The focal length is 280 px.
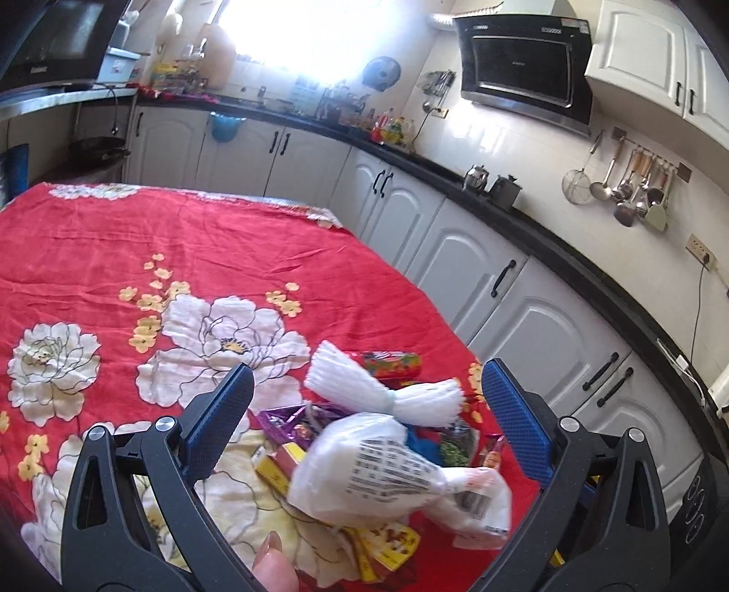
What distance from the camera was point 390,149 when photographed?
1285 mm

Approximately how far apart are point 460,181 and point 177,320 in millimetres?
1337

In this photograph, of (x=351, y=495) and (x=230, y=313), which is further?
(x=230, y=313)

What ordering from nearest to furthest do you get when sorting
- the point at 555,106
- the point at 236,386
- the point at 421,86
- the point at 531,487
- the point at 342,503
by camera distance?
the point at 236,386
the point at 342,503
the point at 531,487
the point at 555,106
the point at 421,86

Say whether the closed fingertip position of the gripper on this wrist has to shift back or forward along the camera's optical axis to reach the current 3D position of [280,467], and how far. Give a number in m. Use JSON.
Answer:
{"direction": "forward", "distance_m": 0.026}

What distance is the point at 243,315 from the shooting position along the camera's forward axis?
0.279 metres

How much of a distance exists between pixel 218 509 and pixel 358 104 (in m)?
2.225

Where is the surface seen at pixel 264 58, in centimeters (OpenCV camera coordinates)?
(-66.8, -156.2, 131.5)

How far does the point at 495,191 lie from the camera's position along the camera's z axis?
3.810 ft

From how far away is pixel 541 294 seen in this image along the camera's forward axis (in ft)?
2.131

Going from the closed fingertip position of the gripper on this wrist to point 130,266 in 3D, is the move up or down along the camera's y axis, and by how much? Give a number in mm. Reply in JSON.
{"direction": "up", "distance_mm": 63}

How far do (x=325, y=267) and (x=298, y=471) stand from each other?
32.8cm

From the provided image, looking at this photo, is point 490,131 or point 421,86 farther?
point 421,86

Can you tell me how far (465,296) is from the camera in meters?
0.870

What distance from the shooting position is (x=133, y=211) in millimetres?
329

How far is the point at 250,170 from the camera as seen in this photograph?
51.96 inches

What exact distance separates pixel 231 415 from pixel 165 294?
233mm

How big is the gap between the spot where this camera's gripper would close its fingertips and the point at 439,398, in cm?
12.1

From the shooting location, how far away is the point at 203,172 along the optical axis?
47.04 inches

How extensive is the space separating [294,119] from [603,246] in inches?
64.66

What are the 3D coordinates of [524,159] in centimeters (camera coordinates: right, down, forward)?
(83.3, -67.8, 117.1)

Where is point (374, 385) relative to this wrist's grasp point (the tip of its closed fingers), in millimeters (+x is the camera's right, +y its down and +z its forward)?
(8, 40, 83)

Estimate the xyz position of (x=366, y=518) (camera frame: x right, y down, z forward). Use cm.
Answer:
(0.1, 13.2, 12.3)

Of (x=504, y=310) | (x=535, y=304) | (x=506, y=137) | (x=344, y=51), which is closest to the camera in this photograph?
(x=535, y=304)

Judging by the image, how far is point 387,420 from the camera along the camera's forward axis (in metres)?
0.155

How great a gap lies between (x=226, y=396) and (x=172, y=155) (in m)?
1.520

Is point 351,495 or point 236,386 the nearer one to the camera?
point 236,386
